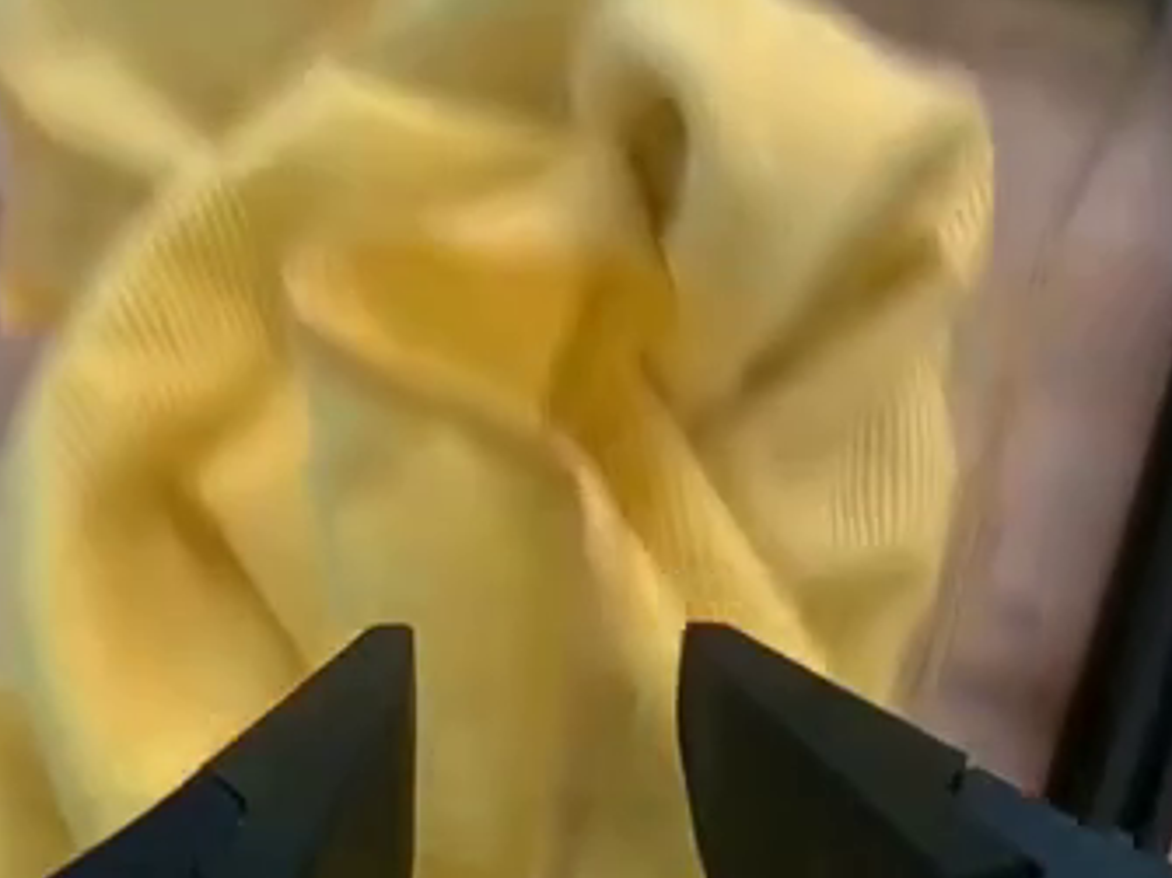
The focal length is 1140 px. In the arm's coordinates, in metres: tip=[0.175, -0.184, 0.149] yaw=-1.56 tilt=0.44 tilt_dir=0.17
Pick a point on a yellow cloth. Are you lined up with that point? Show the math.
Yellow cloth: pixel (498, 211)
Spot straight below the gripper: (553, 610)
Gap right in the image ≈ -0.007 m
Gap up in the image ≈ 0.059 m
Image right, in the arm's axes = (cos(yaw), sin(yaw)) = (cos(-1.56), sin(-1.56)) = (0.011, -1.000)
Image up, in the arm's axes = (-sin(yaw), cos(yaw)) = (1.000, 0.011)
Move = gap right × image right + gap up × image up = -0.007 × (0.011, -1.000) + 0.059 × (1.000, 0.011) = (0.059, 0.008) m
Target = tip + move = (0.175, -0.184) + (0.059, 0.008) = (0.234, -0.176) m
Distance to move = √(0.059² + 0.008²) = 0.060 m
Lined up (within 0.02 m)? 0.060 ≥ 0.02, so no
